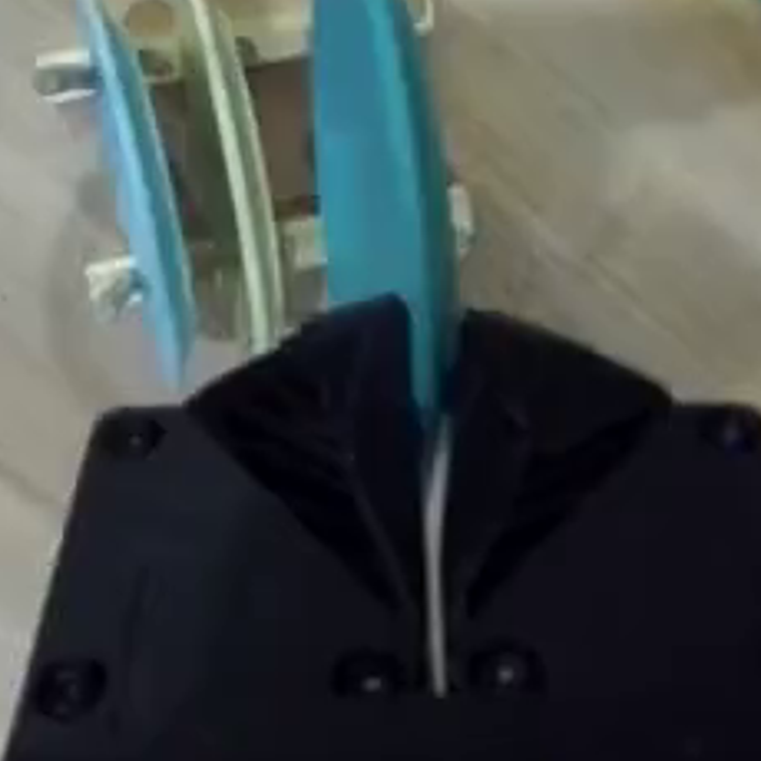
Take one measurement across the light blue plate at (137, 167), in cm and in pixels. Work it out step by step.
Physical span ~ 9.8 cm
Edges: (102, 0), (182, 376)
Span in the image = sqrt((182 - 102)**2 + (376 - 0)**2) = 384 px
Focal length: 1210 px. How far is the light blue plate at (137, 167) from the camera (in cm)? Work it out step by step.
Depth = focal length * physical span / span in the image = 1210 * 9.8 / 384 = 30.9 cm
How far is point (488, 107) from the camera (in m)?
0.411
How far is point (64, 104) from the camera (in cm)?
39.3
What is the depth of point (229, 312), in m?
0.398
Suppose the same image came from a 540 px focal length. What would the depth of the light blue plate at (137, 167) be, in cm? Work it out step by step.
Depth = focal length * physical span / span in the image = 540 * 9.8 / 384 = 13.8 cm
